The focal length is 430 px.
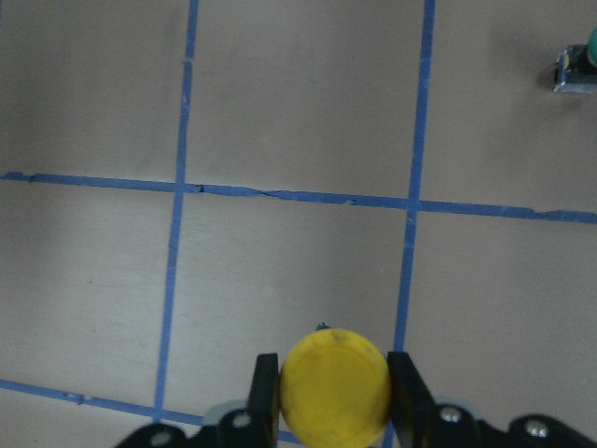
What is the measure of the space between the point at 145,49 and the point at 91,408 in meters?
0.39

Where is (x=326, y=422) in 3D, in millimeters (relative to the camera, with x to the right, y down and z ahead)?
(8, 65, 143)

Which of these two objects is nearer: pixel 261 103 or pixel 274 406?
pixel 274 406

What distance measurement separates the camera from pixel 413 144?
0.41 metres

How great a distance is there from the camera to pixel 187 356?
1.494ft

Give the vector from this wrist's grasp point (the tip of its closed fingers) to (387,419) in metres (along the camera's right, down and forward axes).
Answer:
(0.018, 0.008, -0.013)

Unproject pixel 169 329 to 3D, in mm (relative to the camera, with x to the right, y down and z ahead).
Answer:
(-139, 111, 459)

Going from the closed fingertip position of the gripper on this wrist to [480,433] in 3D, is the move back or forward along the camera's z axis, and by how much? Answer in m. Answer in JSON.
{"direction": "back", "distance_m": 0.049}

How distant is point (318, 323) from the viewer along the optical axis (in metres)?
0.43

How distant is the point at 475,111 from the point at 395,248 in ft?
0.48

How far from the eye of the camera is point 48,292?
0.48 metres

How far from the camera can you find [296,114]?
1.417ft

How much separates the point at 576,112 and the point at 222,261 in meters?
0.36

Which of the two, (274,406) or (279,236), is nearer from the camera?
(274,406)

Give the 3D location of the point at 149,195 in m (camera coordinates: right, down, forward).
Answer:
(-0.160, -0.030, 0.462)

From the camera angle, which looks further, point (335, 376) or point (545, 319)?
point (545, 319)

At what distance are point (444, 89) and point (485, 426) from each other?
35.2 centimetres

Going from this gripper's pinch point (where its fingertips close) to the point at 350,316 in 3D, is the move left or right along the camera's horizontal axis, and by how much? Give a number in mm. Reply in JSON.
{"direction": "right", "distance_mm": 37}

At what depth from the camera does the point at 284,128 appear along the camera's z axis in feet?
1.43

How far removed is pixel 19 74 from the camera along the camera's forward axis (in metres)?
0.49

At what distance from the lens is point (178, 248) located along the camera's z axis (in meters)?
0.46

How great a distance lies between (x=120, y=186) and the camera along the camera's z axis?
468 millimetres

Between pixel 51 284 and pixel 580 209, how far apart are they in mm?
543

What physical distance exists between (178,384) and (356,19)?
412 millimetres

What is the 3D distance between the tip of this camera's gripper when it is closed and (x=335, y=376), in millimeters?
15
